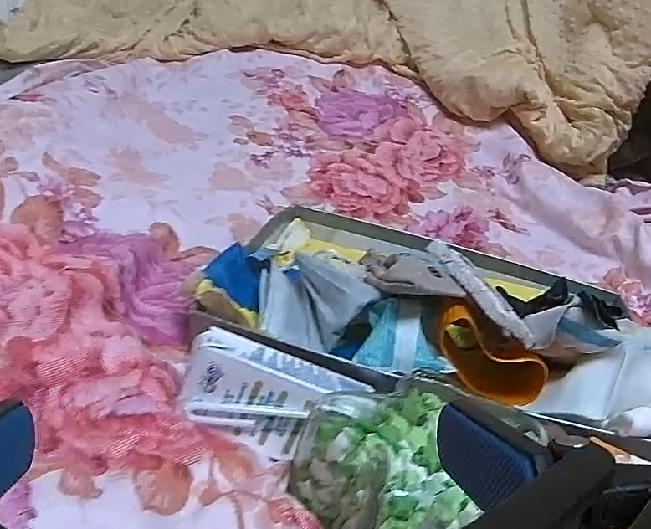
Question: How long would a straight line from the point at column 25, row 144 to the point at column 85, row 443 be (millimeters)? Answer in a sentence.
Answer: Going straight from the point at column 25, row 144 to the point at column 85, row 443 covers 322 mm.

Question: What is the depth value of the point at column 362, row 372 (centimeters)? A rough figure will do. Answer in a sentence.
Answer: Measured from the camera, the point at column 362, row 372 is 39 cm away.

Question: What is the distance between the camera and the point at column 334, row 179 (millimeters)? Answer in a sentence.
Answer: The depth of the point at column 334, row 179 is 770 mm.

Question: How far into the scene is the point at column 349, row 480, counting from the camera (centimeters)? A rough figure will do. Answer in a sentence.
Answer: The distance from the camera to the point at column 349, row 480 is 30 cm.

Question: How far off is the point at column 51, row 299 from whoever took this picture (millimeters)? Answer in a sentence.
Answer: Along the camera's viewing axis, the point at column 51, row 299 is 357 mm out.

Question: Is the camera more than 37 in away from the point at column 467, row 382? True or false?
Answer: False.

